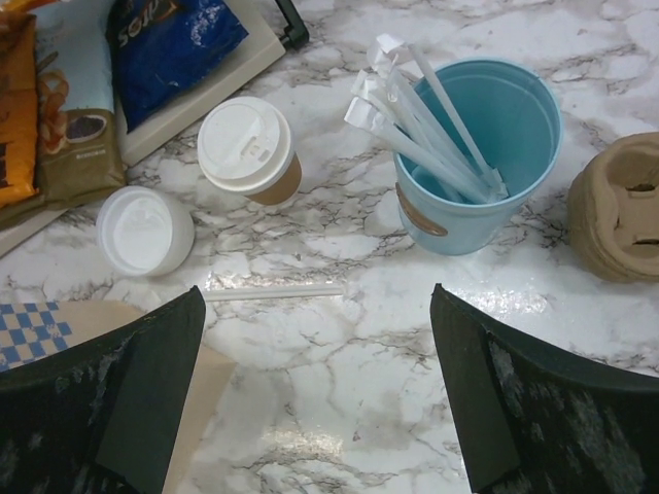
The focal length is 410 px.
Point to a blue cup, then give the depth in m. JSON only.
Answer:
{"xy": [520, 134], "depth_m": 0.301}

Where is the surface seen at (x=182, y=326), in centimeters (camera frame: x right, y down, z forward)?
(-4.8, 2.5, 12.9)

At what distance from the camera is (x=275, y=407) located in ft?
1.31

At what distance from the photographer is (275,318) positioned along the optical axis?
417 millimetres

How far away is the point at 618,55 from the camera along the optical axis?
404 millimetres

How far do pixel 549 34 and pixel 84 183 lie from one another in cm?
51.5

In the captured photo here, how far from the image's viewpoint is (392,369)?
0.39 m

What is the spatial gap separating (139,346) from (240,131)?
28.4 cm

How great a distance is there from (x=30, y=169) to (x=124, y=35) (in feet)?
0.61

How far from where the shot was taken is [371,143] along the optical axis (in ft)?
1.43

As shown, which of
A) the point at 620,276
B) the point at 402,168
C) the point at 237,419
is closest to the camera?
the point at 402,168

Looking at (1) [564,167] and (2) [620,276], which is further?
(1) [564,167]

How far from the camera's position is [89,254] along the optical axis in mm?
474

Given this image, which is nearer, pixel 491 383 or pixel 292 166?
pixel 491 383

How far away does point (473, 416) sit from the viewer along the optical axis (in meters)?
0.11

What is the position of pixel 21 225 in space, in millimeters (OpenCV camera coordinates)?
(-363, -27, 466)

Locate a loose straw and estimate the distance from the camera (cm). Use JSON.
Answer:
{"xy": [273, 294], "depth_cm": 42.0}

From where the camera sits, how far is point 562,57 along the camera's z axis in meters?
0.41

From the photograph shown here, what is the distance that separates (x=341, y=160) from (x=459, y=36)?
0.19 metres
